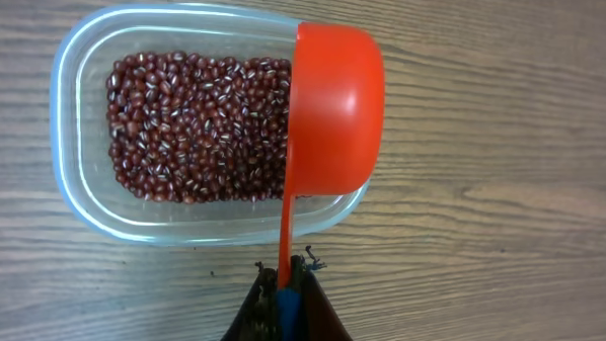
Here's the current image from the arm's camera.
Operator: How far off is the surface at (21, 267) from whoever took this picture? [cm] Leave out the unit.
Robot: 20.1
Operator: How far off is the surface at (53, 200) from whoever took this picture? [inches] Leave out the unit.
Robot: 8.0
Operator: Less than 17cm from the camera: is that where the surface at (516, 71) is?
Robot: nope
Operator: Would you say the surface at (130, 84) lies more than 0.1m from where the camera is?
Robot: yep
